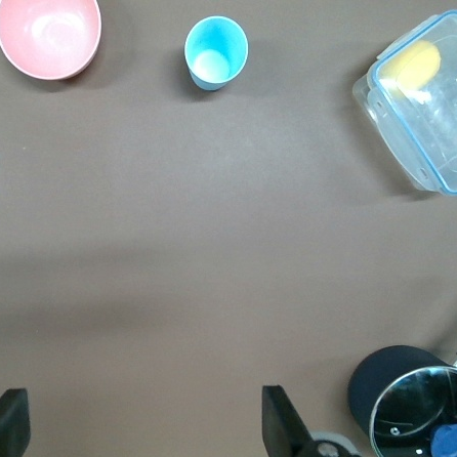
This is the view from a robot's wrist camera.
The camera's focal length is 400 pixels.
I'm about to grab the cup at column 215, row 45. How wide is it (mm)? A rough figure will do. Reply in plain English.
Width-wise, the cup at column 215, row 45 comes in at 83 millimeters.

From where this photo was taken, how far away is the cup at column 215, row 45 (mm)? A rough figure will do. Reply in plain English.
Measured from the camera, the cup at column 215, row 45 is 541 millimeters away.

